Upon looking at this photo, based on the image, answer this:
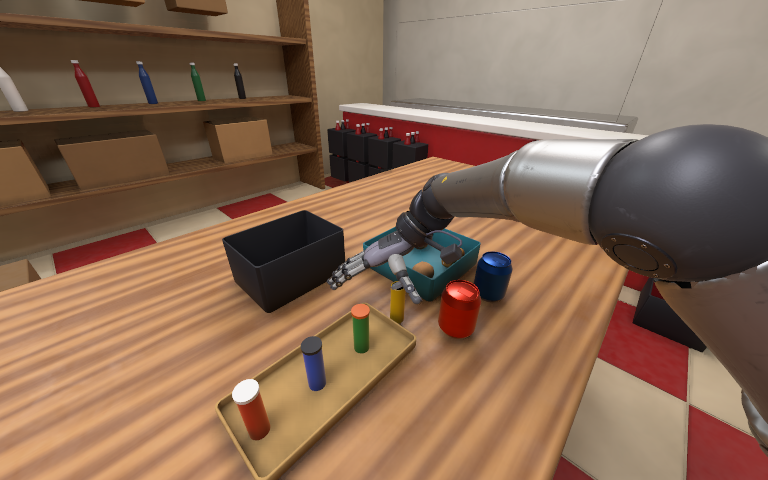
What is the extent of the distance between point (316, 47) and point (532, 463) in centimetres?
395.0

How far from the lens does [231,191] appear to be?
3.19 meters

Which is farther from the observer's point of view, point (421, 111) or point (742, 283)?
point (421, 111)

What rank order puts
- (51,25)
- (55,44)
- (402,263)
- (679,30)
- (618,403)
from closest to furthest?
(402,263), (618,403), (51,25), (55,44), (679,30)

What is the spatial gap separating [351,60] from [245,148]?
1889 millimetres

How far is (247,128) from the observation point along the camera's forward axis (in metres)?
2.75

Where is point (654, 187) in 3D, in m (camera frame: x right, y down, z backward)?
(0.140, -0.027, -0.153)

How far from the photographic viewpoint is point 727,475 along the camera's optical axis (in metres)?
1.07

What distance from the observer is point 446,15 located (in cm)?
348.8

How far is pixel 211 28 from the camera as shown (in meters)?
2.58

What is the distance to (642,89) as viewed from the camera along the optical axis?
259.9cm

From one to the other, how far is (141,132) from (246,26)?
4.522 ft

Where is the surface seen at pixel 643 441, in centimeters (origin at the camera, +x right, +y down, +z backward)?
(101.6, 78.9, -116.0)

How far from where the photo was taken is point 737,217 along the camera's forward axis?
137mm

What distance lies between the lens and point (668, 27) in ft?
7.78

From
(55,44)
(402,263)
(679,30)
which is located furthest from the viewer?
(679,30)

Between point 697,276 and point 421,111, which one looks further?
point 421,111

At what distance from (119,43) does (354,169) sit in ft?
6.71

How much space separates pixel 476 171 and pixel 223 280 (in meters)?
0.59

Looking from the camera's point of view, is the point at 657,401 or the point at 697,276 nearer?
the point at 697,276

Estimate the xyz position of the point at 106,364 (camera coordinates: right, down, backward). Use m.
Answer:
(-0.437, 0.196, -0.467)

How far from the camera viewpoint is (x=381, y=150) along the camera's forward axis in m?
2.80

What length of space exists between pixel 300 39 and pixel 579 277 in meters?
3.09
